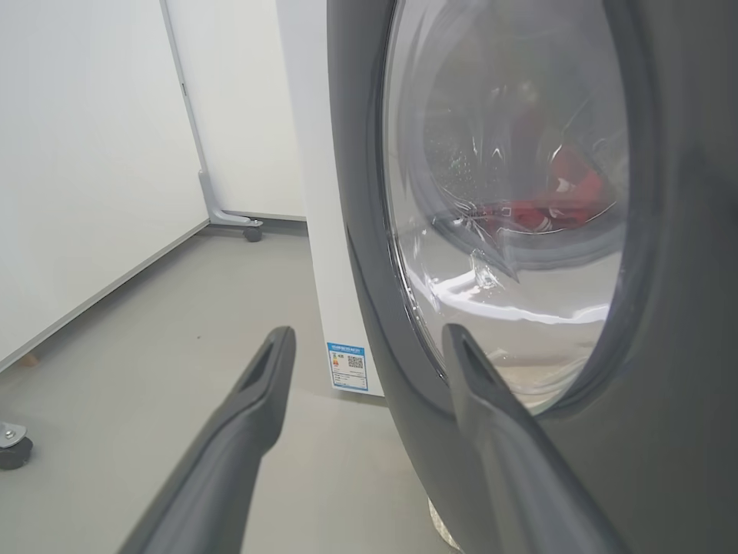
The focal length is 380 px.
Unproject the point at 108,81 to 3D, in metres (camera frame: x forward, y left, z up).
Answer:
(0.773, 0.563, 0.423)

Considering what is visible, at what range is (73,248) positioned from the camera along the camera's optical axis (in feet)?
2.517

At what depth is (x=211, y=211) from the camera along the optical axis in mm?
1160

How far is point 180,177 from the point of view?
1.027 m

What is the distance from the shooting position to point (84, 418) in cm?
62.7

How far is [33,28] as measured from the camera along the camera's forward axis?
61.4 cm

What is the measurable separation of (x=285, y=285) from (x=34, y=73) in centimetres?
64.5

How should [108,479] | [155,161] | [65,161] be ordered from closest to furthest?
[108,479]
[65,161]
[155,161]

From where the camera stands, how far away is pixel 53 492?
51.2 centimetres

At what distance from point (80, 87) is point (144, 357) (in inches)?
22.27

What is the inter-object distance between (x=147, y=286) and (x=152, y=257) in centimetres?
7.9

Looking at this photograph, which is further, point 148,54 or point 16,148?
point 148,54

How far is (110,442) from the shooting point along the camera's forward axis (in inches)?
23.03

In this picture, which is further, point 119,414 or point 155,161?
point 155,161

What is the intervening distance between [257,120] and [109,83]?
13.04 inches

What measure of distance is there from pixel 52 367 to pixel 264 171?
671mm

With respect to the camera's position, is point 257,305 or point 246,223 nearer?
point 257,305

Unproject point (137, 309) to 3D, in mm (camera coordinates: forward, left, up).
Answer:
(896, 567, -83)

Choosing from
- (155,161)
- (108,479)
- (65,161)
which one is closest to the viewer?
(108,479)

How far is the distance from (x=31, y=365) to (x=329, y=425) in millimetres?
657

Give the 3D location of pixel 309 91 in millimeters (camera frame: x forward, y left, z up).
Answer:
(385, 63, 192)

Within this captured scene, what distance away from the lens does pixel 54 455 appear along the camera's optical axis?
566 millimetres

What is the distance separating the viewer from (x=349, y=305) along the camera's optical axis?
0.532 m
